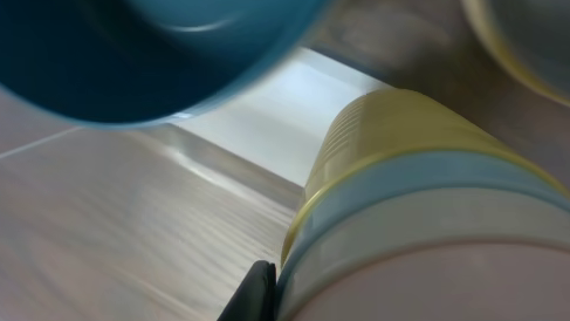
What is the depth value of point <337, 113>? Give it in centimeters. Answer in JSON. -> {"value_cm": 20.8}
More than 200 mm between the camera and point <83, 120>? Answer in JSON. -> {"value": false}
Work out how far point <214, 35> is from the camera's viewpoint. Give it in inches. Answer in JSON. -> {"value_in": 7.1}
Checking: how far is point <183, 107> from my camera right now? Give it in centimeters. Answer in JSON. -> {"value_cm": 13.3}
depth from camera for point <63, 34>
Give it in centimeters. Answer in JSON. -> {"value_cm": 16.6}
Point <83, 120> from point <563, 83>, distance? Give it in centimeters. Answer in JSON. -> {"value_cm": 18.8}
